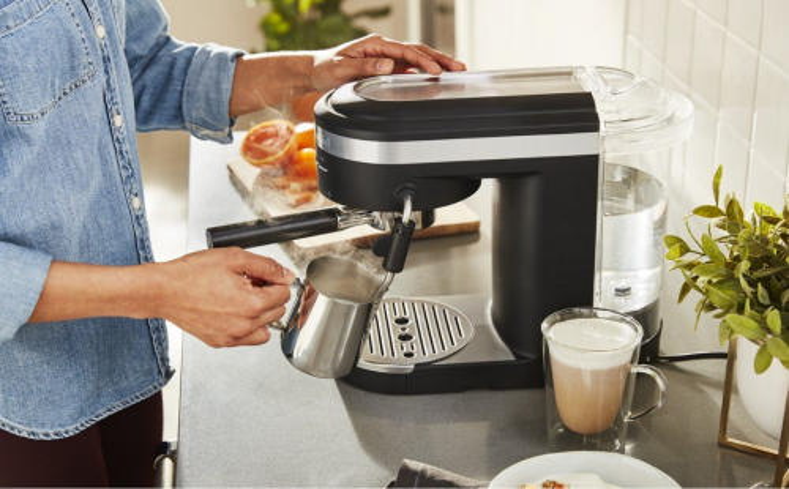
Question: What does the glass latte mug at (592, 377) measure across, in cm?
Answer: About 9.0 cm.

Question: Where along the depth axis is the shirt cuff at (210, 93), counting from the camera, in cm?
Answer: About 147.1 cm.

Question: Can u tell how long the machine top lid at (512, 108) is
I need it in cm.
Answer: About 29.7 cm.

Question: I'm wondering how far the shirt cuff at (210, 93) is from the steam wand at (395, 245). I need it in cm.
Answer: About 41.8 cm.

